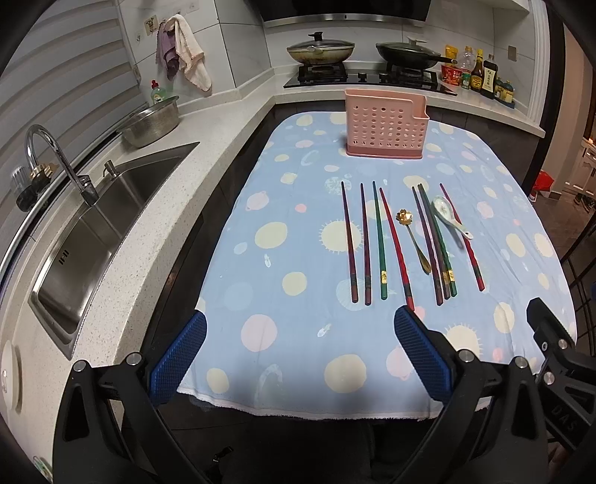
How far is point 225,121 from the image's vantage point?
1.974 ft

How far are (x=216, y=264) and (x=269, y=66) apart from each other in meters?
1.291

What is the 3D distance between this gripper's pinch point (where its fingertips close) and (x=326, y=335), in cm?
14.4

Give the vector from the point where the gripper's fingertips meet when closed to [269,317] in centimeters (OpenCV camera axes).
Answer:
(-3.5, 6.0, 14.2)

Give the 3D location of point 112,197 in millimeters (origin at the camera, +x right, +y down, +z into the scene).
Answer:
(-601, -144, 552)

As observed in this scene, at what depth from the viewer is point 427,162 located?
0.444m

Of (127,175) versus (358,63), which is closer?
(127,175)

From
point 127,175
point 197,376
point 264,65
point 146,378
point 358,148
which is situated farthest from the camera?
point 264,65

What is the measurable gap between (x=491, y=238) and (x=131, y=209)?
0.974 m

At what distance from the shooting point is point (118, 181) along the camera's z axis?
562 mm

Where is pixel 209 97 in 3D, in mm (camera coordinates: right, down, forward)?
(-361, -590, 754)

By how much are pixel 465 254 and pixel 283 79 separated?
1.136 m

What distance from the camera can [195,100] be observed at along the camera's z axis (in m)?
0.763

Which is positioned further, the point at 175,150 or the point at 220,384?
the point at 175,150

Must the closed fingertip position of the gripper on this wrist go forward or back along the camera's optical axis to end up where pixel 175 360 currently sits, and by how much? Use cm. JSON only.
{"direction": "back", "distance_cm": 5.9}

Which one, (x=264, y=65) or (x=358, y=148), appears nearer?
(x=358, y=148)

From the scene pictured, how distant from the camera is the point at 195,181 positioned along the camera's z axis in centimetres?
39.0

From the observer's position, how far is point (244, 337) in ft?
0.847

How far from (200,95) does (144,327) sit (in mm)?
906

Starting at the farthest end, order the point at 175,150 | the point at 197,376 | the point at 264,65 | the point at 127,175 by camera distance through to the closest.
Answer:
the point at 264,65
the point at 127,175
the point at 175,150
the point at 197,376

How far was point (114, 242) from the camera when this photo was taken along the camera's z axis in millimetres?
571

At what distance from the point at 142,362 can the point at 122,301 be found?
25.3 cm

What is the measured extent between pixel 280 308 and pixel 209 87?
88.6 centimetres

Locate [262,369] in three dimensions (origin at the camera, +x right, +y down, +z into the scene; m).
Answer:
(-0.042, 0.147, 0.233)

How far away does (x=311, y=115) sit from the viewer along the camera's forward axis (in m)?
0.631

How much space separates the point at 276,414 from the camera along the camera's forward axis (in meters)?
0.207

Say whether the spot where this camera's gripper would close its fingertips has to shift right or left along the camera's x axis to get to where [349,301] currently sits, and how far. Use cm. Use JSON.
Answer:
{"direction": "right", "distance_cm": 6.5}
